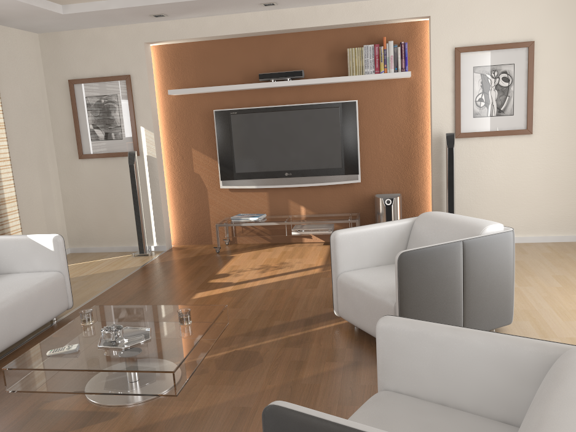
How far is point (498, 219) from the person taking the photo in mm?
5628

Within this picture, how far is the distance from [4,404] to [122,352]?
0.78 m

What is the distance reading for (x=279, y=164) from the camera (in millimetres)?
6062

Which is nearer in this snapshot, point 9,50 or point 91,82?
point 9,50

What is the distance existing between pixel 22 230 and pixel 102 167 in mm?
1112

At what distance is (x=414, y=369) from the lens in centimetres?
200

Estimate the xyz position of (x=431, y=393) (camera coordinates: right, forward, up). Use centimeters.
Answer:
(53, 198, -65)

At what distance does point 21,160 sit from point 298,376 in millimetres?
4180

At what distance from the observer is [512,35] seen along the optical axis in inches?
208

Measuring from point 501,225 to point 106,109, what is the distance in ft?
14.8

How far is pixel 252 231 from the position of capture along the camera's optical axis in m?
6.18

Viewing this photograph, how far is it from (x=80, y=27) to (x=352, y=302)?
442cm

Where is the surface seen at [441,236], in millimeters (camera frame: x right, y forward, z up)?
(1003, 3568, -133)

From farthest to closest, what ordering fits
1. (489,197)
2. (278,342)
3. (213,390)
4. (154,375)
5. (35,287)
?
(489,197), (35,287), (278,342), (213,390), (154,375)

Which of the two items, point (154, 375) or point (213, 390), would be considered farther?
point (213, 390)

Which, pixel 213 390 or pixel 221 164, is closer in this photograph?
pixel 213 390

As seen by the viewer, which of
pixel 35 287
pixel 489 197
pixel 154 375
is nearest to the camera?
pixel 154 375

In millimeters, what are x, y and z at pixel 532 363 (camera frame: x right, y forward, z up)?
(789, 1756, -477)

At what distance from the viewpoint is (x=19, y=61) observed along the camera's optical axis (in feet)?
18.9

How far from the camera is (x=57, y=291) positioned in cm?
408

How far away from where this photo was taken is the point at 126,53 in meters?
5.95

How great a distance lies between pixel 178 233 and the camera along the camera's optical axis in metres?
6.52

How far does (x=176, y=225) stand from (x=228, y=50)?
211 cm
